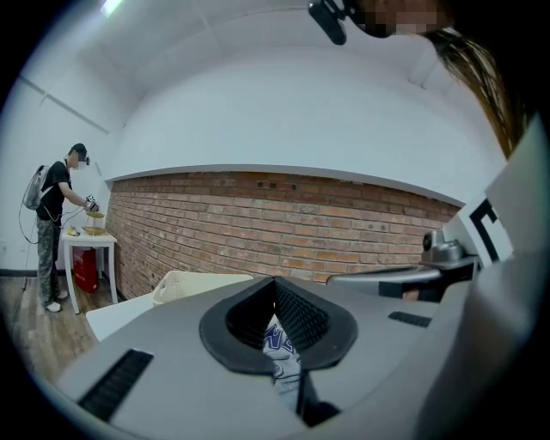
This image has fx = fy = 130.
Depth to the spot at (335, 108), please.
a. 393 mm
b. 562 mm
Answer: b
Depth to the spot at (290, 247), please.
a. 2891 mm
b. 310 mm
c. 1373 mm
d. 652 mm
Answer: d
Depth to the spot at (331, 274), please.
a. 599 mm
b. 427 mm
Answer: a
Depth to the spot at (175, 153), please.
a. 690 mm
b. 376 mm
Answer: a
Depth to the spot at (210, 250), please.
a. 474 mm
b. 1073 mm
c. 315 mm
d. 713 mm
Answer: d
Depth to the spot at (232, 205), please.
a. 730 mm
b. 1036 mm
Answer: a
